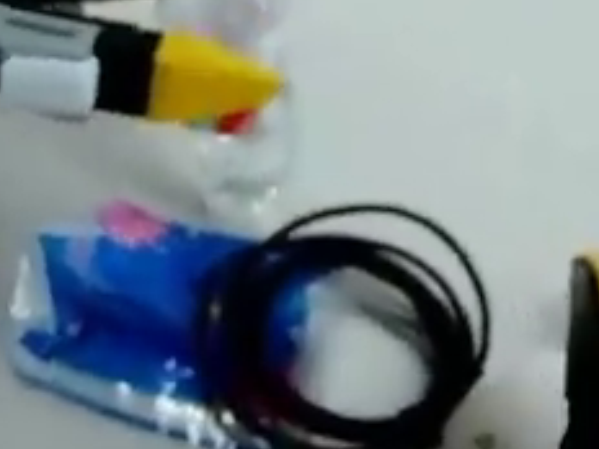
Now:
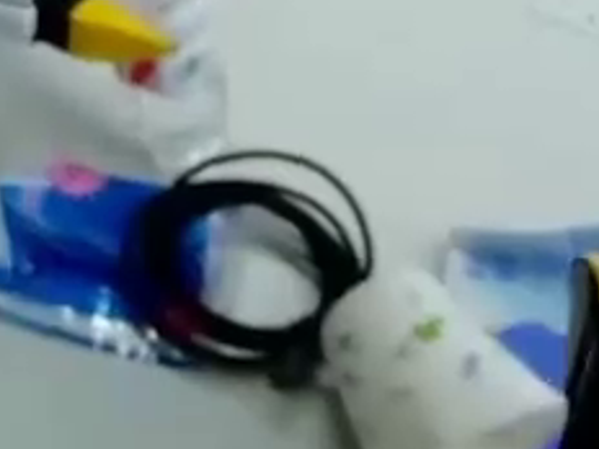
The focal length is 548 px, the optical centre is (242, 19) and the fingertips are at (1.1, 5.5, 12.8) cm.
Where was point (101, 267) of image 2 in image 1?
[166, 336]
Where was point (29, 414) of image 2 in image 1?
out of view
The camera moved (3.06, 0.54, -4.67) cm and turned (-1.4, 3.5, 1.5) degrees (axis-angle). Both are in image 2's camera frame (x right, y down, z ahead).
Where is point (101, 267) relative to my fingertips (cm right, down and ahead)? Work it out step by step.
Same point in image 1: (166, 336)
Lens distortion: too large to triangulate
Depth ≈ 24.7 cm
Right of the camera ≈ -7.0 cm
Down from the camera ≈ 12.4 cm
Offset = (right, down, depth) − fingertips = (-7.0, 12.4, 24.7) − (1.1, 5.5, 12.8) = (-8.1, 6.9, 11.9) cm
If I closed now, would that point be between the fingertips? no
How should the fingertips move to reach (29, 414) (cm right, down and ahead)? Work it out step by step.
Same point in image 1: out of view, so can't triangulate
Depth ≈ 18.5 cm
Right of the camera ≈ -9.6 cm
Down from the camera ≈ 17.8 cm
Offset = (right, down, depth) − fingertips = (-9.6, 17.8, 18.5) − (1.1, 5.5, 12.8) = (-10.7, 12.3, 5.7) cm
If I closed now, would that point be between the fingertips? no
